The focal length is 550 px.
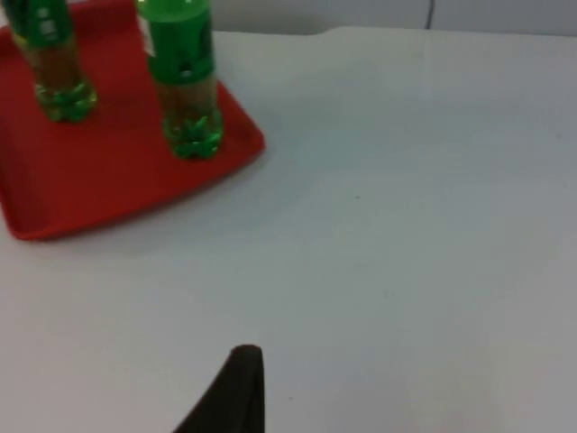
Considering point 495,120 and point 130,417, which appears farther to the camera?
point 495,120

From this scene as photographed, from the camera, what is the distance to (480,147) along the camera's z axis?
569 millimetres

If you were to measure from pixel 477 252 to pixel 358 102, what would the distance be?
0.234 metres

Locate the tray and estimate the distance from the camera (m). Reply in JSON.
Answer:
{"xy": [100, 176], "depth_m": 0.553}

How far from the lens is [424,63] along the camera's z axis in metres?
0.669

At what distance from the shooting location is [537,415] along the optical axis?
38.7 centimetres

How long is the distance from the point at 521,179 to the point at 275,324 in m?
0.284

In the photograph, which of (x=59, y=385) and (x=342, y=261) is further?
(x=342, y=261)

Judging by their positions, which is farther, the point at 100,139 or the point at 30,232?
the point at 100,139

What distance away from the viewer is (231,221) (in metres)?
0.511

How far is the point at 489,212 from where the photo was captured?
511 millimetres

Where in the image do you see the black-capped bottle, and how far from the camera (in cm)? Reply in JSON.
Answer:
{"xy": [185, 81], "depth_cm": 49.0}

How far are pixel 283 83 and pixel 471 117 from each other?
0.217m

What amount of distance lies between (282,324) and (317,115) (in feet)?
0.882

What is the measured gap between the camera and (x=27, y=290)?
1.534 ft

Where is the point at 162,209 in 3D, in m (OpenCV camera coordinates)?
(-0.119, -0.022, 0.524)

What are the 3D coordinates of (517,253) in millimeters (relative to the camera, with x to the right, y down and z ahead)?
(199, 19, 478)

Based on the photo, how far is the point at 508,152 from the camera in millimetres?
563

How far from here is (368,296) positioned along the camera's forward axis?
17.88 inches
